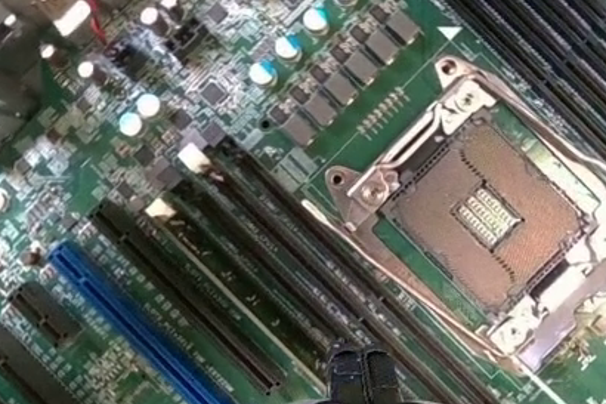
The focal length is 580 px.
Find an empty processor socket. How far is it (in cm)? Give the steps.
Position in the image: (489, 204)
Edges: (430, 159), (545, 274)
Size in the image = sqrt((545 - 430)^2 + (274 - 159)^2) = 163 px
True size: about 5.7 cm
Distance = focal length * true size / size in the image = 580 * 5.7 / 163 = 20.3 cm
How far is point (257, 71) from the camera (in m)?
0.20
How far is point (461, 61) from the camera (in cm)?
20.5
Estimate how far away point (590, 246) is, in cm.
20.5
